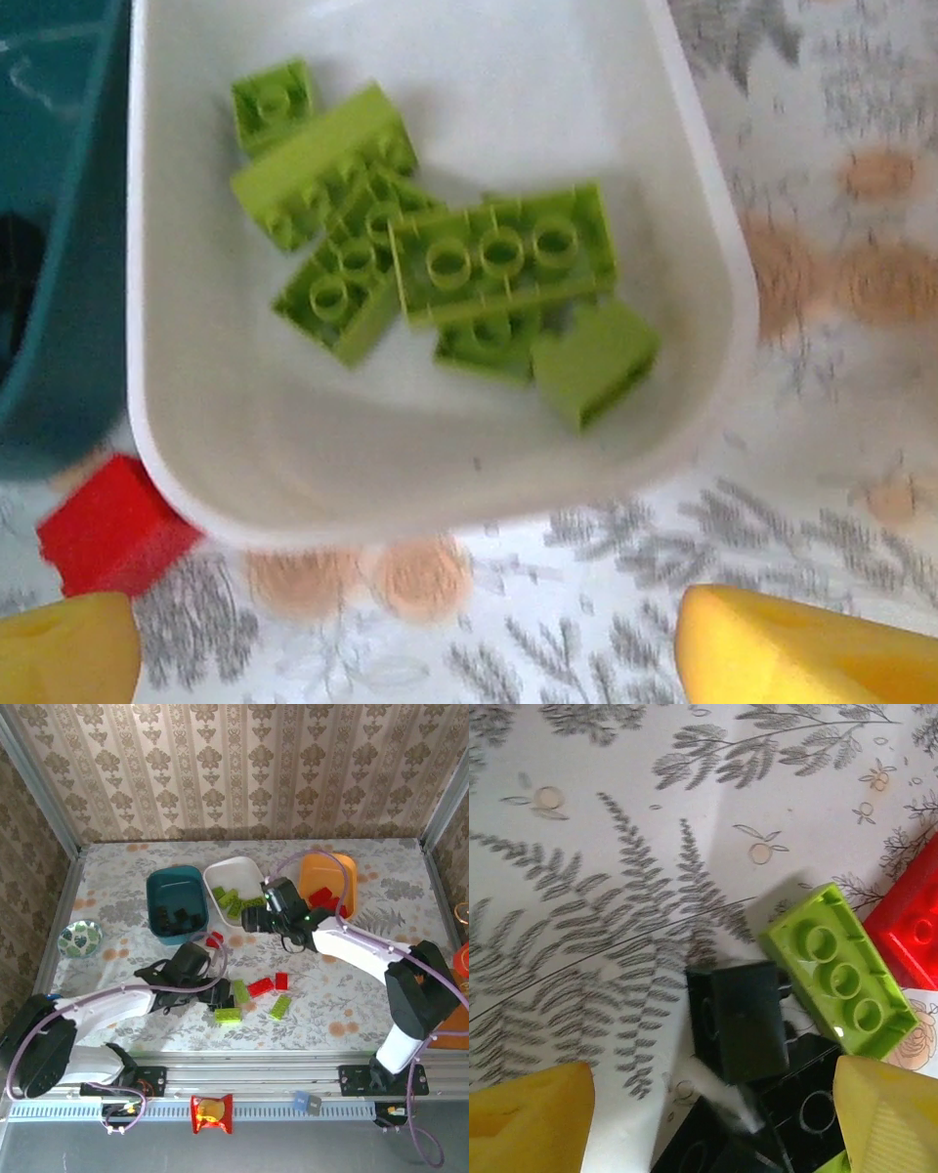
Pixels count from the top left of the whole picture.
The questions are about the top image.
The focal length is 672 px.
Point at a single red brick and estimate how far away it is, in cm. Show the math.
Location: (117, 526)
Edges: (71, 496), (153, 582)
Apparent size = √((153 − 71)² + (582 − 496)²) = 119 px
Physical size ≈ 4.0 cm
Depth = focal length × physical size / apparent size = 672 × 4.0 / 119 = 22.6 cm
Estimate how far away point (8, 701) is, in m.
0.065
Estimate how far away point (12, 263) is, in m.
0.264
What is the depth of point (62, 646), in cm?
7.5
